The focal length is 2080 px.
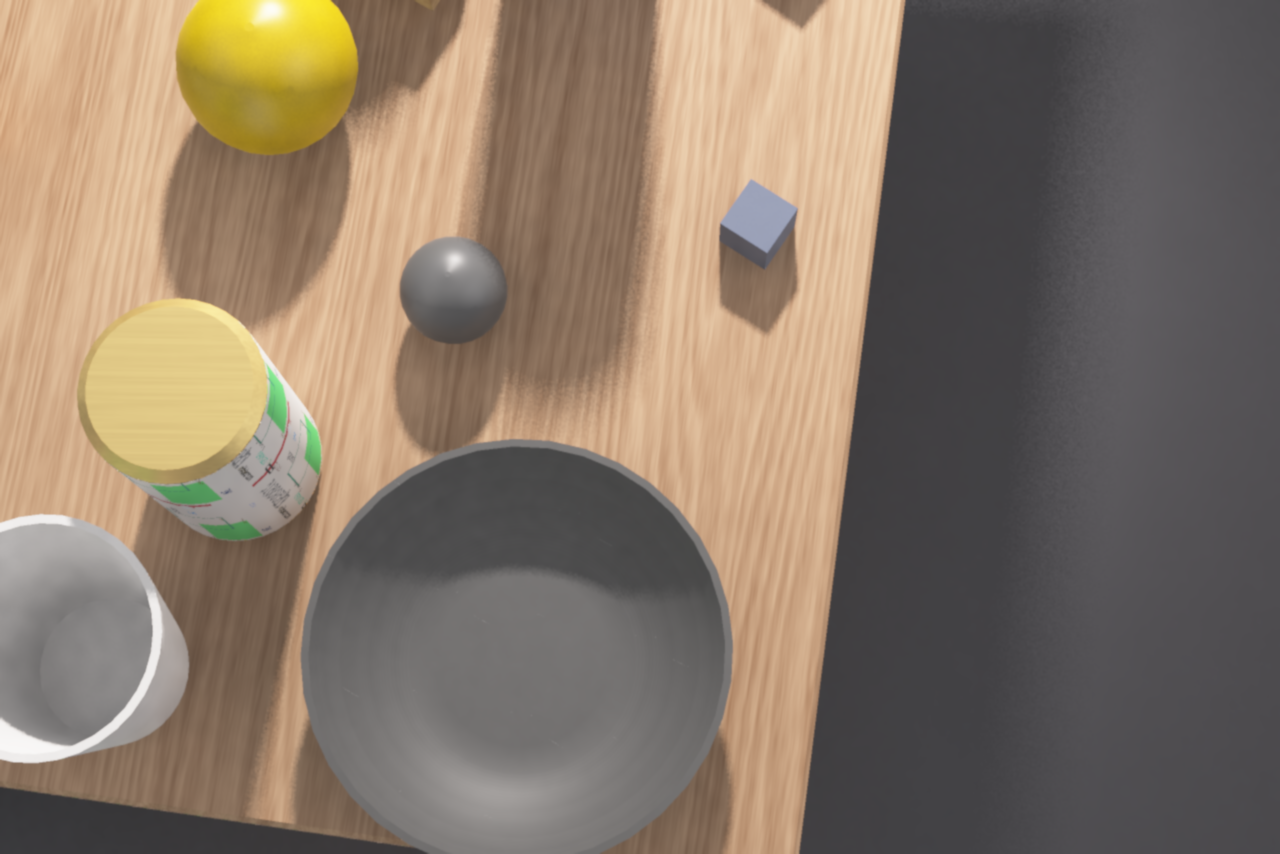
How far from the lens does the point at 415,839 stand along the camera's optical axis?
30.08 inches

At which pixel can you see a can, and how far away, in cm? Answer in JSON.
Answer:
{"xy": [199, 419], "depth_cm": 71.2}

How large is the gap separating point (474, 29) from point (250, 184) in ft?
0.375

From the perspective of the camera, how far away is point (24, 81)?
0.872 m

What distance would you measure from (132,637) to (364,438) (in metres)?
0.119

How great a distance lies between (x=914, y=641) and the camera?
170.6cm

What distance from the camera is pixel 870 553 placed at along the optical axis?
5.653ft

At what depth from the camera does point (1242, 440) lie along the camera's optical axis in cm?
173.9

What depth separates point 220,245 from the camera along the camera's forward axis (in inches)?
33.62

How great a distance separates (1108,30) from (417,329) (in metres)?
1.161

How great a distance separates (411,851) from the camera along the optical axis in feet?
5.495

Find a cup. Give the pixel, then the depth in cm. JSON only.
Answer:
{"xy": [80, 642], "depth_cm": 81.4}

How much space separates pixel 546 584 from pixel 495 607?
0.022 metres

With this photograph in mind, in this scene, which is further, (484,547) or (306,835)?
(306,835)

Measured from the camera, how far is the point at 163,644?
2.386 feet

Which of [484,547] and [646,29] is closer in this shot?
[484,547]

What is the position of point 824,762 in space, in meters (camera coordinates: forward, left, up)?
(1.685, -0.150, -0.272)

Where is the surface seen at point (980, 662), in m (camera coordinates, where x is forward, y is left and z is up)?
(1.701, -0.279, -0.193)

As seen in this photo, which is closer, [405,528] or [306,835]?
[405,528]
